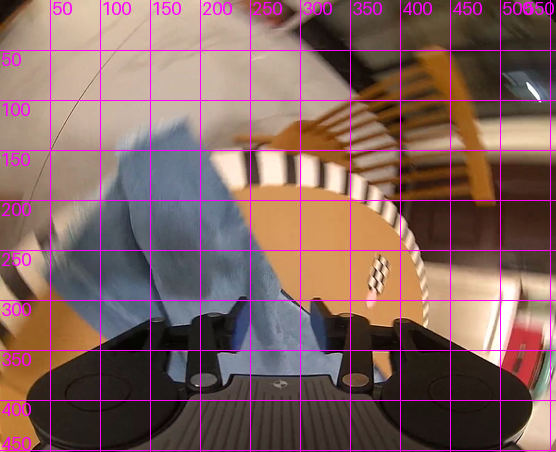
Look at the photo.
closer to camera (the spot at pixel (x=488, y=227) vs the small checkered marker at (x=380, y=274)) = The small checkered marker at (x=380, y=274)
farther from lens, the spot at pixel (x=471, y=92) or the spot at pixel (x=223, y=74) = The spot at pixel (x=471, y=92)
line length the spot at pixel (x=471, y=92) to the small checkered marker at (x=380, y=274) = 1.74 m
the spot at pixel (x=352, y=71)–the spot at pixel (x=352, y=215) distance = 1.68 m
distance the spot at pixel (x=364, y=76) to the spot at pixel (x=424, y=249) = 1.43 m
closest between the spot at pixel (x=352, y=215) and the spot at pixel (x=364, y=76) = The spot at pixel (x=352, y=215)
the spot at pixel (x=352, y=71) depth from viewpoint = 1.53 m
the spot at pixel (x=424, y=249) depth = 1.81 m
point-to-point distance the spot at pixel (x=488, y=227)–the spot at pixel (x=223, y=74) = 1.98 m
